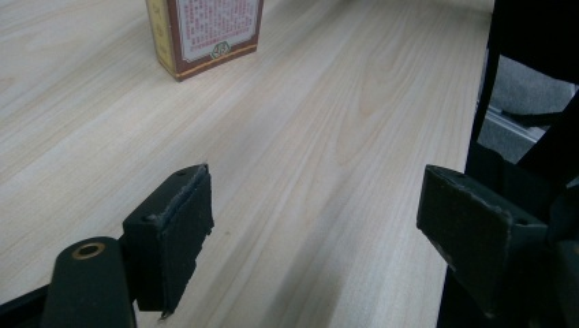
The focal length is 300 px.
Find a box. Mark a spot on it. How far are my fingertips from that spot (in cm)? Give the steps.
Where the fingertips would meet: pixel (314, 183), depth ~ 11.4 cm
Box: pixel (205, 30), depth ~ 16.2 cm
Forward = object depth - fingertip depth = 16.2 - 11.4 = 4.8 cm
Right of the fingertips ~ -5.6 cm
Down from the fingertips ~ -8.1 cm
Straight-line distance = sqrt(forward**2 + right**2 + down**2) = sqrt(4.8**2 + (-5.6)**2 + (-8.1)**2) = 11.0 cm
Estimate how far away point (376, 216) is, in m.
0.150
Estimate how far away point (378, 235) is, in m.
0.145
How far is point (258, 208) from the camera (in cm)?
14.1
